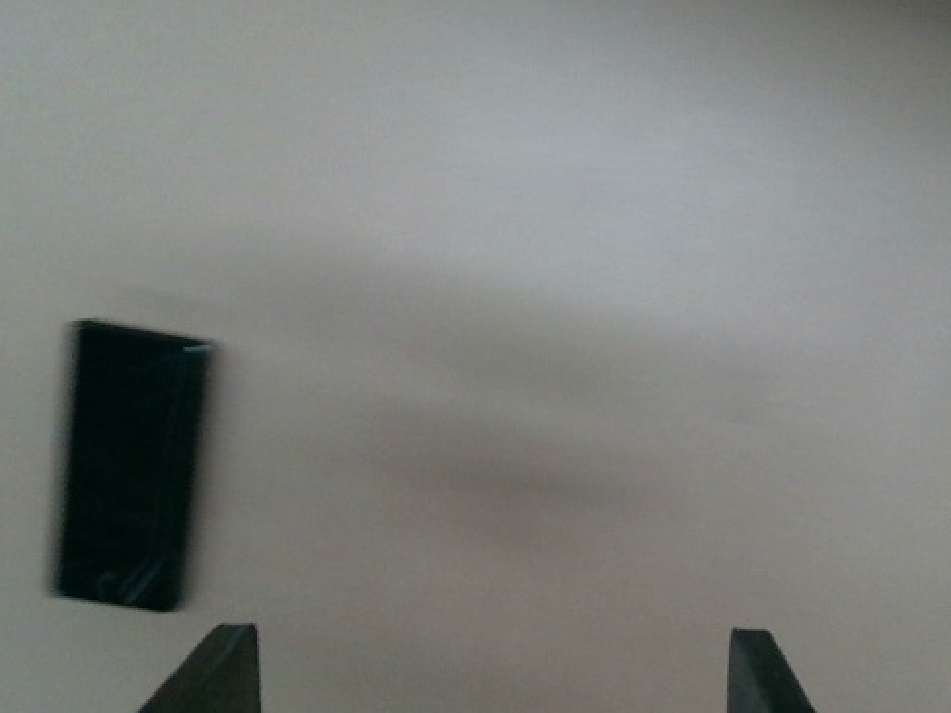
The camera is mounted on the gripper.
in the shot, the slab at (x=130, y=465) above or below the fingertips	above
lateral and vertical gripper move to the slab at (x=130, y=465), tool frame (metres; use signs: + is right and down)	[-0.21, 0.03]
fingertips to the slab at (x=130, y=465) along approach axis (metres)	0.26
